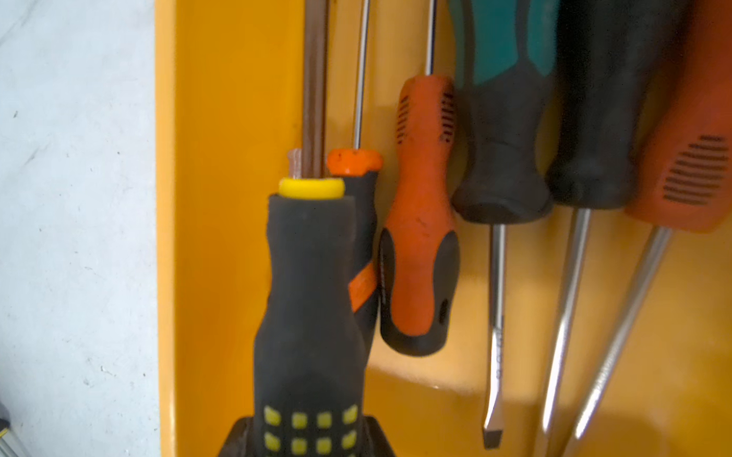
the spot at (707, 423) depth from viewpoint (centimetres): 12.5
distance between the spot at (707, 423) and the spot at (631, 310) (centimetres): 3.9
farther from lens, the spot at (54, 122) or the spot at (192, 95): spot at (54, 122)
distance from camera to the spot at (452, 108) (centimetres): 11.4
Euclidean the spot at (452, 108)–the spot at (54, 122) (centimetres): 18.2
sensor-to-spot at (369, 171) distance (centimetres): 11.9
